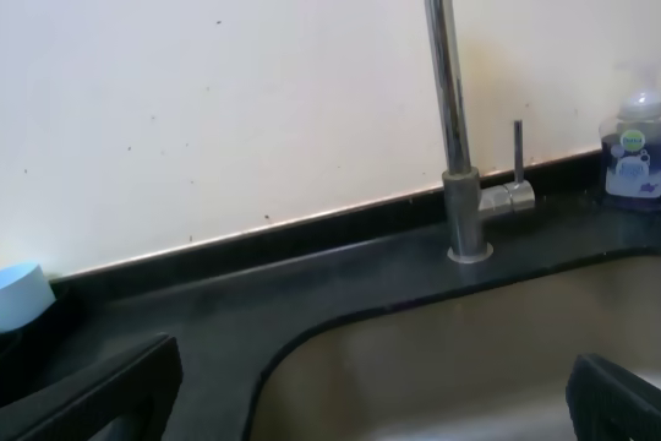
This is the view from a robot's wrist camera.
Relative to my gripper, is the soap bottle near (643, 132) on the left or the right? right
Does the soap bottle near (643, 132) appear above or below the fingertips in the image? above
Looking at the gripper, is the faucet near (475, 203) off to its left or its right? right
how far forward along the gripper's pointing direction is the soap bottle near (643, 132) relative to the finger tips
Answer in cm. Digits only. 31.5
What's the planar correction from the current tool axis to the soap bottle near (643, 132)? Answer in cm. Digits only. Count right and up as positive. 25.6, -3.1
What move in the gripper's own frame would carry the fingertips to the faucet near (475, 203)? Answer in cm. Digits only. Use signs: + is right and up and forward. 9.0, -8.7, 26.8
